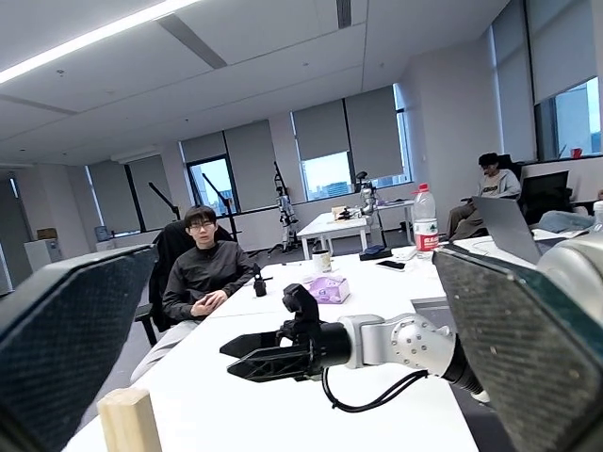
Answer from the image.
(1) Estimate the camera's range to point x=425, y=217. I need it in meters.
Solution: around 1.11 m
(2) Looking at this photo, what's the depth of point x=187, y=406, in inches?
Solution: around 22 in
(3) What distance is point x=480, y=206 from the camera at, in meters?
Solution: around 1.09 m
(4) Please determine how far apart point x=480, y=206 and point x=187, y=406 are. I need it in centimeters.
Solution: around 114 cm
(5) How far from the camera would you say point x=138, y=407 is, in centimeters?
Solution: around 22 cm
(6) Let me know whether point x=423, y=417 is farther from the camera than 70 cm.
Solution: nope
